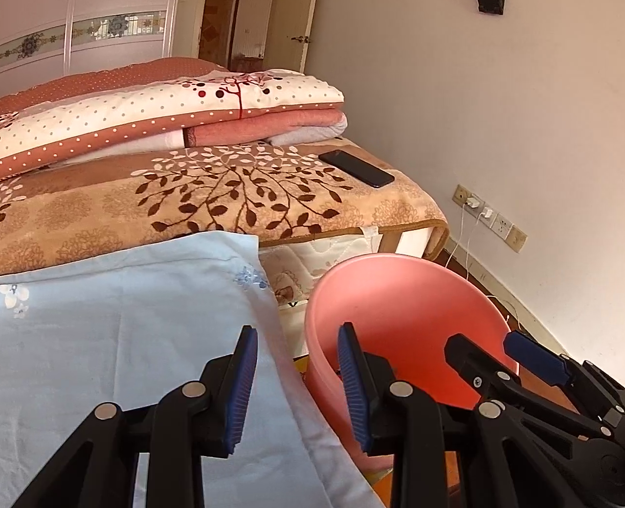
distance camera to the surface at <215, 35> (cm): 257.5
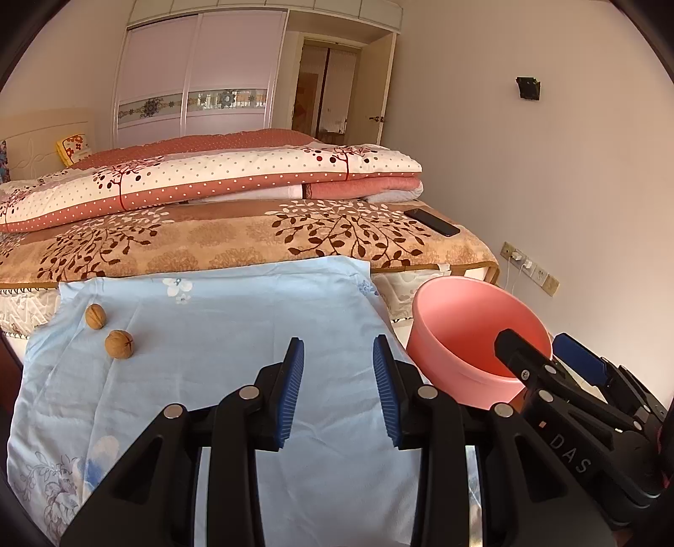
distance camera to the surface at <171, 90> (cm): 161.5
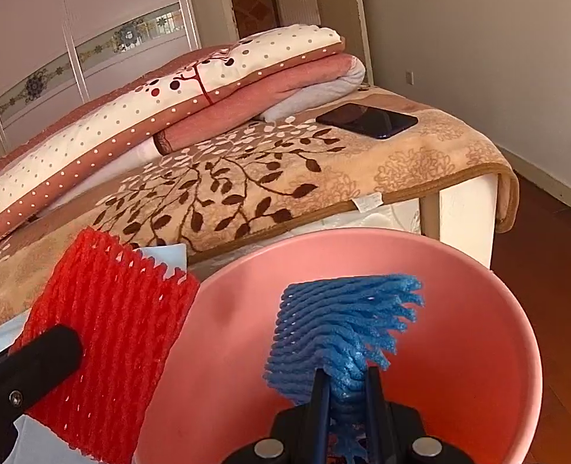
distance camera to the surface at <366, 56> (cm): 233.6
